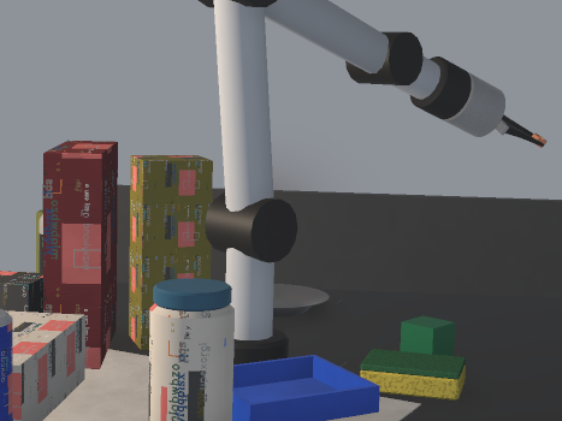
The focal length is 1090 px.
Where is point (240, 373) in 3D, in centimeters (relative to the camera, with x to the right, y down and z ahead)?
(-3.9, 15.5, 104.1)

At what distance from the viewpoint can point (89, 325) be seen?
3.596 ft

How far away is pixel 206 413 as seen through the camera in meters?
0.892

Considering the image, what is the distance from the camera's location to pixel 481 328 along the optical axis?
1.316m

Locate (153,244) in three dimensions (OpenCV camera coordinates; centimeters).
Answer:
(-13.6, 3.6, 116.8)

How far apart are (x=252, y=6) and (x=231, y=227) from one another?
8.46 inches

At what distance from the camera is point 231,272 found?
3.576 ft

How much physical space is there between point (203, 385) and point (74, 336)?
0.620ft

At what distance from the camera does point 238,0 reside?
1024mm

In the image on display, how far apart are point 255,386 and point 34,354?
0.229 metres

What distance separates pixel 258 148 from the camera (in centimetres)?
106.2

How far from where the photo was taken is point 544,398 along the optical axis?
3.427 ft

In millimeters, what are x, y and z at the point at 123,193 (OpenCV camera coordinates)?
(-233, -26, 1625)

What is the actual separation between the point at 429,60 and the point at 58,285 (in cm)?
52.9

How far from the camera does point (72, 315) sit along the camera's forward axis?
1.051 m

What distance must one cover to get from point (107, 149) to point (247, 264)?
0.627 feet

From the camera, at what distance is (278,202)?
1075 mm
